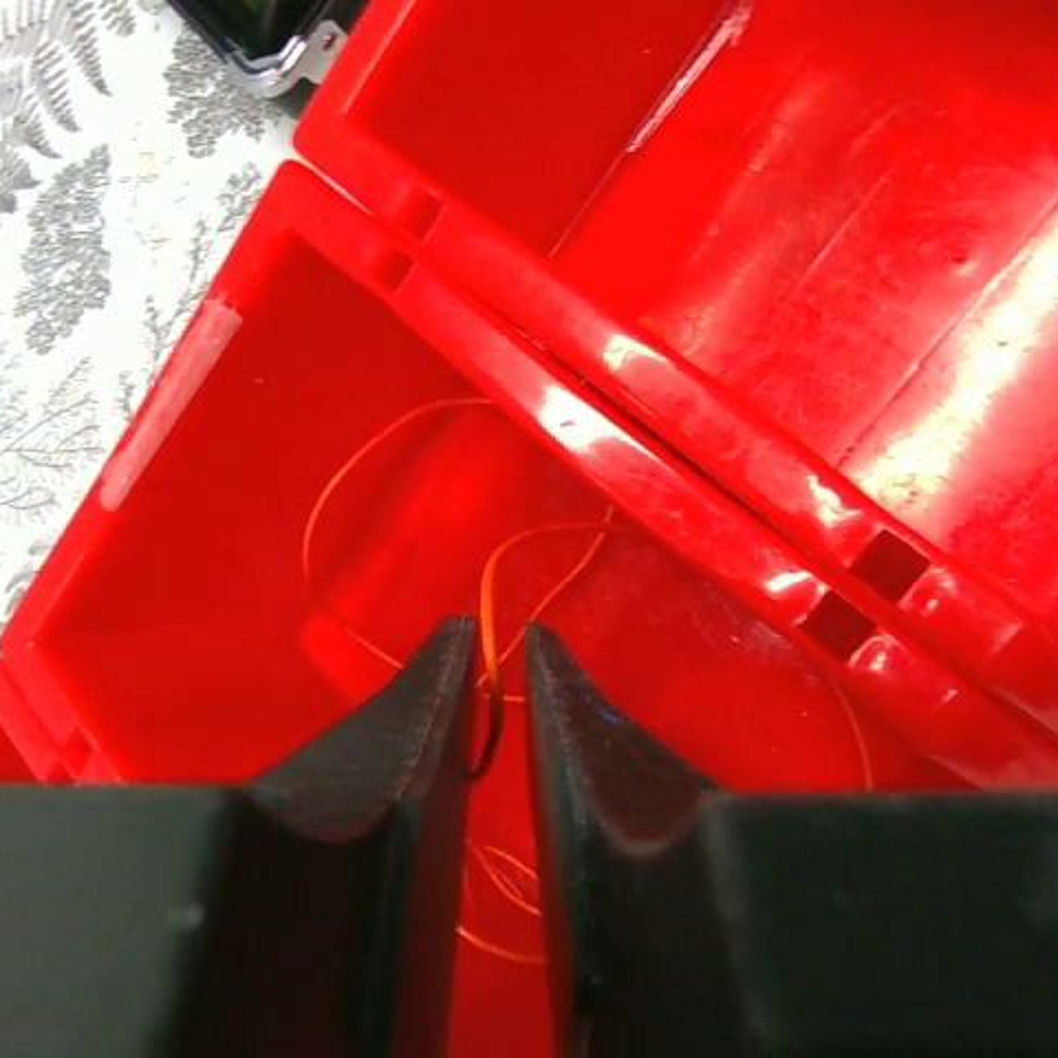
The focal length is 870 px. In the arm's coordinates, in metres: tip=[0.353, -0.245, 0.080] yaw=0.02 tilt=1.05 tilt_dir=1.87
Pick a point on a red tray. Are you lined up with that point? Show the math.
Red tray: pixel (884, 254)
Where the gripper would land if lowered vertically: (611, 639)
Error right in the picture ~ 0.063 m
Error up in the picture ~ 0.080 m
Picture right, in the arm's axes = (cos(yaw), sin(yaw)) = (cos(0.02), sin(0.02)) = (1.000, 0.020)
Picture up, in the arm's axes = (-sin(yaw), cos(yaw)) = (-0.020, 1.000)
Move = error right * picture right + error up * picture up = 0.063 * (1.000, 0.020) + 0.080 * (-0.020, 1.000) = (0.061, 0.081) m
Goal = tip + move = (0.353, -0.245) + (0.061, 0.081) = (0.414, -0.164) m
Length of the move = sqrt(0.061**2 + 0.081**2) = 0.101 m
Lined up (within 0.02 m)? 0.101 >= 0.02, so no
